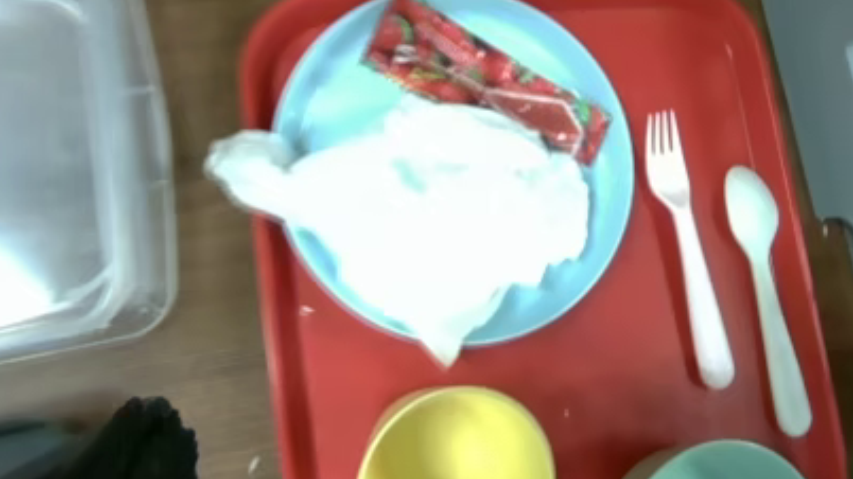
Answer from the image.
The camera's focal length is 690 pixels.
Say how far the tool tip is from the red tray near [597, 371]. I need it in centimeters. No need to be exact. 29 centimeters
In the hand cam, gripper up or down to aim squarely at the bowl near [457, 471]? down
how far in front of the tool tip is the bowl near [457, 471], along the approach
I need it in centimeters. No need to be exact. 13 centimeters
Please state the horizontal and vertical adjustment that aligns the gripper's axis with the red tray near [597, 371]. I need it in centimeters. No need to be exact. 4 centimeters to the right; 18 centimeters down
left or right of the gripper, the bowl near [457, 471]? left
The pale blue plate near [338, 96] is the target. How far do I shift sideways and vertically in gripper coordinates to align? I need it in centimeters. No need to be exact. 9 centimeters to the left; 4 centimeters down
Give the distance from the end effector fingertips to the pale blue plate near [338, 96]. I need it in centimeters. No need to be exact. 28 centimeters
